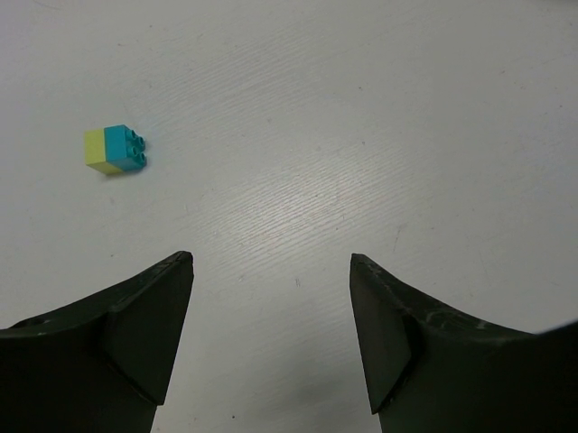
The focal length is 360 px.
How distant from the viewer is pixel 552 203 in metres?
0.30

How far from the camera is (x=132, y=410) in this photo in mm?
93

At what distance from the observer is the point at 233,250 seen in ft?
1.04

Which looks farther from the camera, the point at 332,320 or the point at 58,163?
the point at 58,163

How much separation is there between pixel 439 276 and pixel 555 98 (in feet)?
0.63

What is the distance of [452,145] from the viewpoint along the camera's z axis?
31.4 cm

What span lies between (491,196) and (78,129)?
15.55 inches

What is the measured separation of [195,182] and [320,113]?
133mm

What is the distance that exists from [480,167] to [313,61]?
0.18m

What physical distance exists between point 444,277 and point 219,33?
1.032ft

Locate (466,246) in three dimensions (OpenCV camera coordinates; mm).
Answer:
(156, 23, 299)

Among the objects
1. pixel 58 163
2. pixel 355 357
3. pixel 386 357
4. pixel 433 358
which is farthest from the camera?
pixel 58 163

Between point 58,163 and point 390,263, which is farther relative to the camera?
point 58,163

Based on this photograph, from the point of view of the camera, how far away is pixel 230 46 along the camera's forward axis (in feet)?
1.15

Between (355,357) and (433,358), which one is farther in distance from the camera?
(355,357)

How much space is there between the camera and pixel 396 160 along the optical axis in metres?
0.32

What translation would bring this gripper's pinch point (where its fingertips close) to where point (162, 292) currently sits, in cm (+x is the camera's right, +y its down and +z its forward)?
(-3.4, 0.7, -3.5)

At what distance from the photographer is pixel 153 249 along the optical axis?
325mm

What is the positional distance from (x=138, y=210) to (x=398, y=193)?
23.9cm

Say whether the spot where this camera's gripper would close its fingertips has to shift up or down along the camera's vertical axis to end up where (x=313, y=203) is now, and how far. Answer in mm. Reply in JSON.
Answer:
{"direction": "up", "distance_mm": 32}

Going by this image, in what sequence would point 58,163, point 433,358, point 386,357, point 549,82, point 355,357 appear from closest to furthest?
point 433,358 < point 386,357 < point 355,357 < point 549,82 < point 58,163

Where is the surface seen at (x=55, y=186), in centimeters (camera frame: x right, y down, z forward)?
(-22.2, -3.3, 34.4)

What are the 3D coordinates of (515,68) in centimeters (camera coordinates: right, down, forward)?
(21.3, -13.9, 32.0)

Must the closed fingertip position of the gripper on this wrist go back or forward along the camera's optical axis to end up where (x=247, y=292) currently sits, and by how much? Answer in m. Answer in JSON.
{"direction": "forward", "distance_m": 0.161}

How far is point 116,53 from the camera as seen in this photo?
0.36 m

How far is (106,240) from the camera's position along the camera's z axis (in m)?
0.33

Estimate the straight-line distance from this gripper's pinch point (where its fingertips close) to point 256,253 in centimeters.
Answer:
16.7
